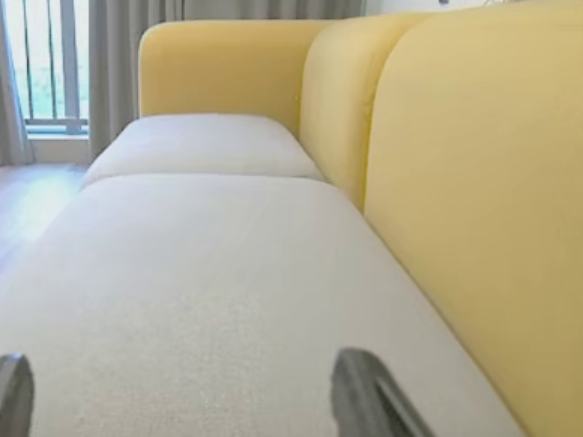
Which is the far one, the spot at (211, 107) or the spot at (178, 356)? spot at (211, 107)
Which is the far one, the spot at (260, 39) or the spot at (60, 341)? spot at (260, 39)
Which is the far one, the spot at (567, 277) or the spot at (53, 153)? spot at (53, 153)
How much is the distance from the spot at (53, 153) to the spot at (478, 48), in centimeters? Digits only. 299.9
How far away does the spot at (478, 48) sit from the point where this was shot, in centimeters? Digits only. 100.0
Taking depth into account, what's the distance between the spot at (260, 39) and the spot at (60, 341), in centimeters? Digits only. 215.2
